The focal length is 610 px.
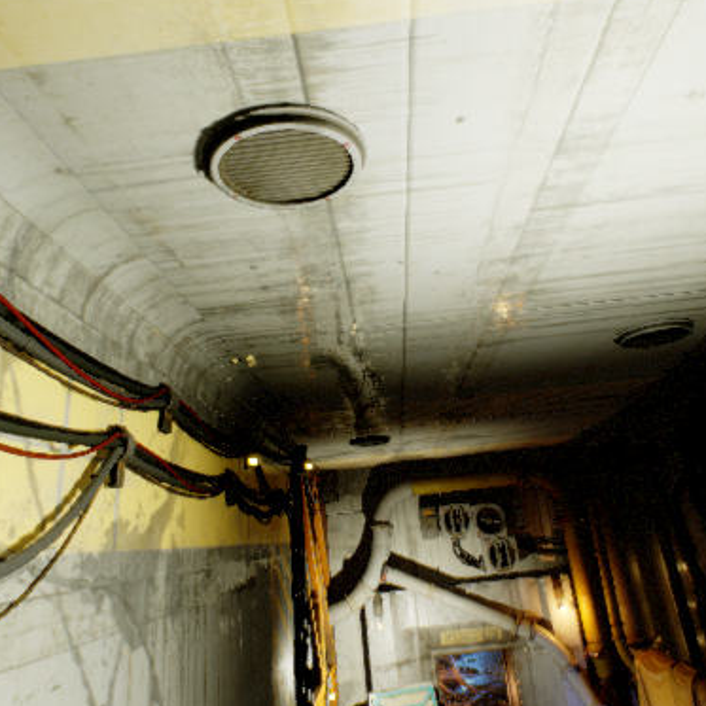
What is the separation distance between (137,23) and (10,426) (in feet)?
6.25

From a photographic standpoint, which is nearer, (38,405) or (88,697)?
(38,405)

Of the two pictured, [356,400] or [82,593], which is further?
[356,400]

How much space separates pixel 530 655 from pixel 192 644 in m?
12.8

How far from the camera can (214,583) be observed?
251 inches

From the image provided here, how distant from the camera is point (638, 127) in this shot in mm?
3087

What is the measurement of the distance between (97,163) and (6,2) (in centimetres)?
100

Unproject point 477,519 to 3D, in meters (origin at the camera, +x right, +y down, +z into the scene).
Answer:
(3.25, 4.19, 16.39)

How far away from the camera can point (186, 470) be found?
17.9 feet

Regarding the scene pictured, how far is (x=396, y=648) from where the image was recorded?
1583 cm

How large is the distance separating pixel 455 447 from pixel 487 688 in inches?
473

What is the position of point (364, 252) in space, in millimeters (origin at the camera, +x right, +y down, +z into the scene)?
(83, -733, 4253)

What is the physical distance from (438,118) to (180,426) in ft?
12.6

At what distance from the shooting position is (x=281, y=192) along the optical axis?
10.7 ft

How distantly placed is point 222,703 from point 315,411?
407cm

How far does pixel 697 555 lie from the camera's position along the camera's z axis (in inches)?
534

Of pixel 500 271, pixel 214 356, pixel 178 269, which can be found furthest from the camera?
pixel 214 356

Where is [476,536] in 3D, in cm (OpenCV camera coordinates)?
(316, 457, 1622)

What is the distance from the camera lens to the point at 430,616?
52.6 ft

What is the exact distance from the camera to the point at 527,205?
380 centimetres

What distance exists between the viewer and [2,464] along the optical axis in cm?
304

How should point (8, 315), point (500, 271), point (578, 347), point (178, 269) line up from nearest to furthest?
point (8, 315) < point (178, 269) < point (500, 271) < point (578, 347)

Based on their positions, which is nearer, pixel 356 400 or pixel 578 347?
pixel 578 347
